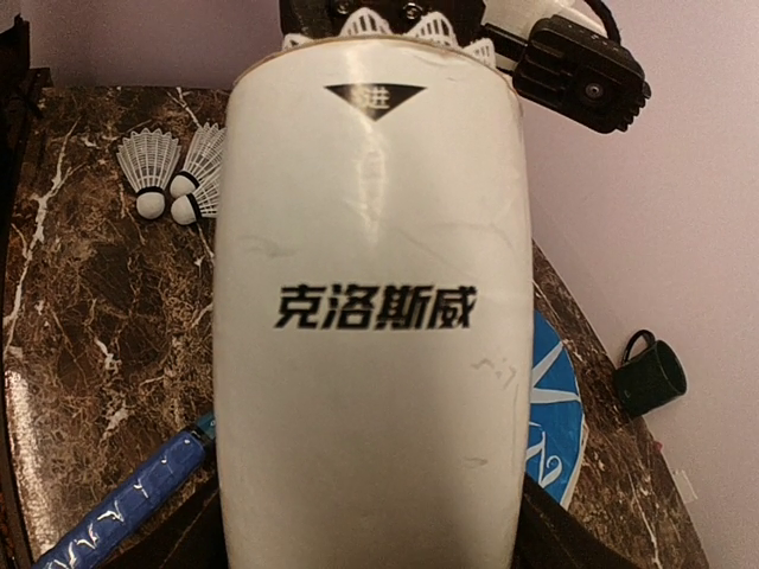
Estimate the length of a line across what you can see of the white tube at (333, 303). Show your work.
Real span ≈ 5.1 cm
Opposite edges: (215, 303), (531, 303)
Span in the image = 531 − 215 = 316 px
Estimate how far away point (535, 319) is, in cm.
47.3
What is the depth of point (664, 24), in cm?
42.1
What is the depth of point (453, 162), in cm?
5.4
